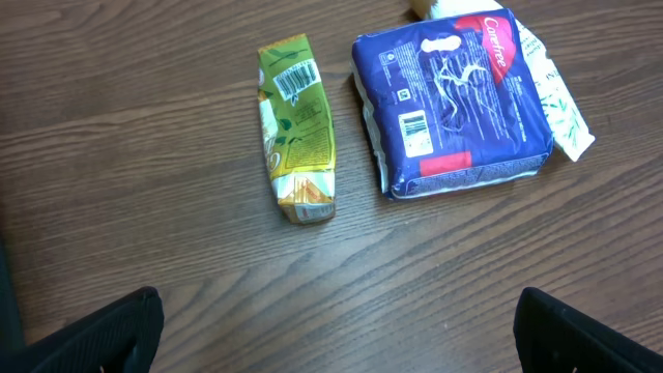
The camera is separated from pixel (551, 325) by 2.9 inches.
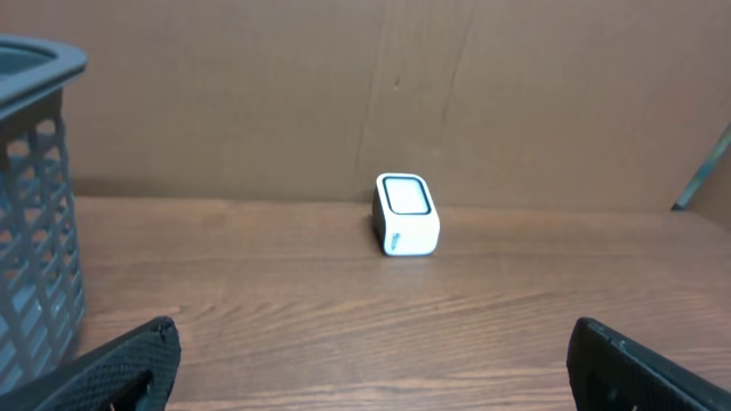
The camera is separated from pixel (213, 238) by 22.1 inches.
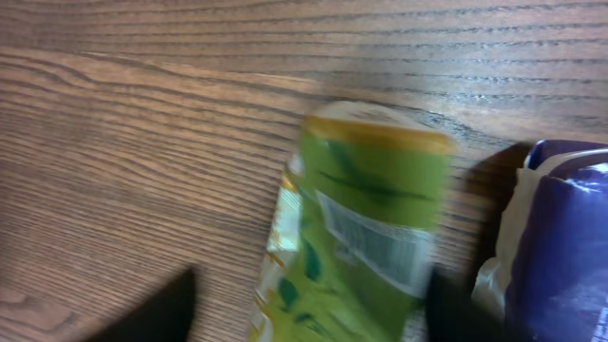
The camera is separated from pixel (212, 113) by 6.2 inches.
